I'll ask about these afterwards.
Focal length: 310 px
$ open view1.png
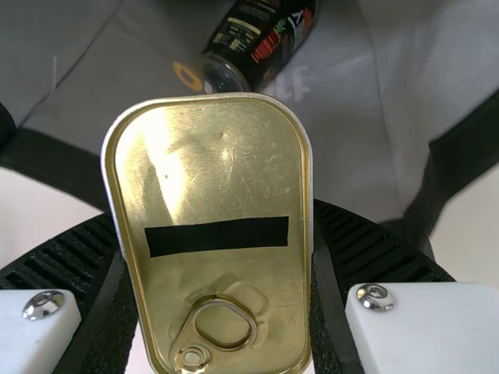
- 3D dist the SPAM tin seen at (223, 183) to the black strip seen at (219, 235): 16 millimeters
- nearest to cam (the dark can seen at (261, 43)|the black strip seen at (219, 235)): the black strip
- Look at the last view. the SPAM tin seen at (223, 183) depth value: 87 millimeters
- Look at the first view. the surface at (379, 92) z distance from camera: 307 millimeters
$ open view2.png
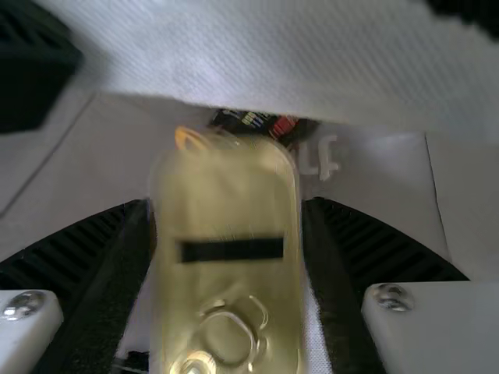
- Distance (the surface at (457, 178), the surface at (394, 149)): 52 millimeters
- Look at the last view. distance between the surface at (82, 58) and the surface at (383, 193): 234 millimeters
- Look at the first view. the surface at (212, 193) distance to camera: 87 millimeters
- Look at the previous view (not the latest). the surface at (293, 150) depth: 86 millimeters
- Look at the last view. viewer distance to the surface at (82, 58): 62 millimeters
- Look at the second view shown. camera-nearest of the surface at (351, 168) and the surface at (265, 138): the surface at (265, 138)
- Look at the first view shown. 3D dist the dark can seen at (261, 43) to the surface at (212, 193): 225 millimeters
